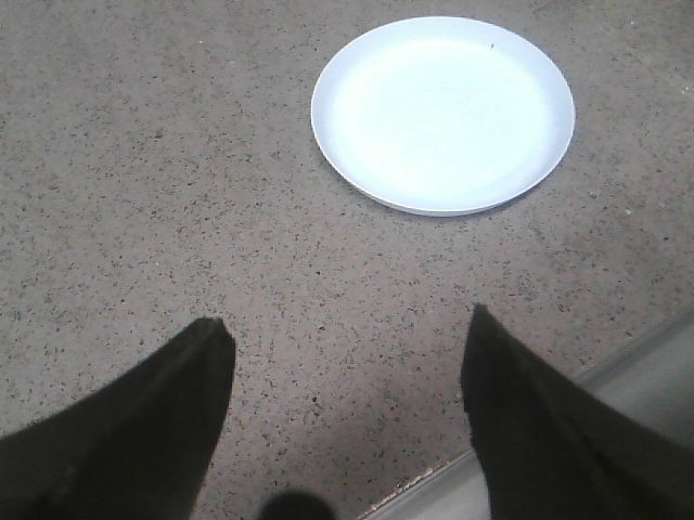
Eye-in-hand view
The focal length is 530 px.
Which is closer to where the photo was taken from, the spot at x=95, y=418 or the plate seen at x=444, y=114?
the spot at x=95, y=418
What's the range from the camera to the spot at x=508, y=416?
96 mm
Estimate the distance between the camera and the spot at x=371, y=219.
356 mm
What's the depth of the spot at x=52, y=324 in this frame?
332 mm
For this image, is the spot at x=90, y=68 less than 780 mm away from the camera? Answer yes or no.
yes
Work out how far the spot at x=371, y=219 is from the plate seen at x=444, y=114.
103 mm
